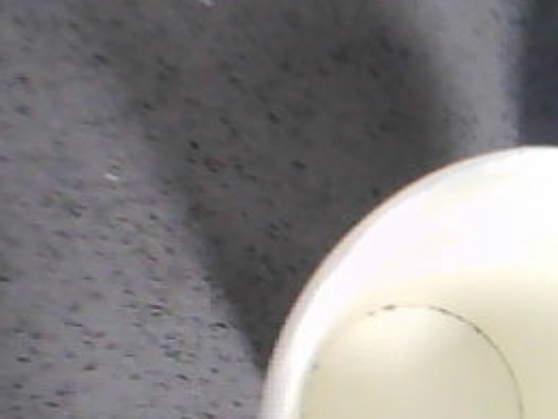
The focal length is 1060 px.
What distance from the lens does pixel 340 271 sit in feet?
0.506

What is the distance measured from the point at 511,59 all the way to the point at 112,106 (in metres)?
0.108

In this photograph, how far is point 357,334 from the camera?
10.47 inches

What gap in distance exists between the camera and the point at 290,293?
0.275 m

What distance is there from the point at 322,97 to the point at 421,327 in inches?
2.64

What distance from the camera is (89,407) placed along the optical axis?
269 mm

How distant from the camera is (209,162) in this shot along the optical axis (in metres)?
0.279

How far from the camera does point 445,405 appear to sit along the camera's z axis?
0.875ft

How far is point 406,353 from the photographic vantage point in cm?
26.7

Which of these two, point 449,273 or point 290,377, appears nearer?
point 290,377

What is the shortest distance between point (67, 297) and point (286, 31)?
0.091 m

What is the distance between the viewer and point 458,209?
0.167m

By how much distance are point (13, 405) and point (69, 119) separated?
7.4 centimetres

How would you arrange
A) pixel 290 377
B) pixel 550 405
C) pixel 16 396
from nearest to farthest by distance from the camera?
pixel 290 377 < pixel 550 405 < pixel 16 396

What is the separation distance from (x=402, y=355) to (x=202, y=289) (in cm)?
5.4

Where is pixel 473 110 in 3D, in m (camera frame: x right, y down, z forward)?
(0.053, -0.027, 0.283)

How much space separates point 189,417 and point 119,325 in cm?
3.0

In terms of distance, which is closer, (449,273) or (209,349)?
(449,273)

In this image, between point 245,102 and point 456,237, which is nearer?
point 456,237

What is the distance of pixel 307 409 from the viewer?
0.858 feet

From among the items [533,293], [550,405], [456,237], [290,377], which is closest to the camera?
[290,377]

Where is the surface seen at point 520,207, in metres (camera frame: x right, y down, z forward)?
(0.039, 0.000, 0.169)

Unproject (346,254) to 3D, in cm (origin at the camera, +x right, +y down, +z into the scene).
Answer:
(1.0, 0.7, 15.2)
